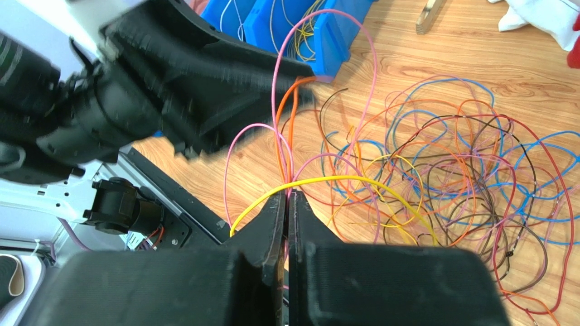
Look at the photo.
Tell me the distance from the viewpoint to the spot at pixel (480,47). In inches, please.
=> The depth is 16.4 inches.
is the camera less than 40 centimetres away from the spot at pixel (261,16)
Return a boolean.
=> False
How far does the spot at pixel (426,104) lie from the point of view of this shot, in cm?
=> Roughly 42.5 centimetres from the viewpoint.
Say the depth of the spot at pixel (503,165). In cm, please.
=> The spot at pixel (503,165) sits about 35.2 centimetres away.
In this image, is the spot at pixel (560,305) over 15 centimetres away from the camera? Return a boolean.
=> True
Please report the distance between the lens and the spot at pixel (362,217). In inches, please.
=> 16.1 inches, roughly.
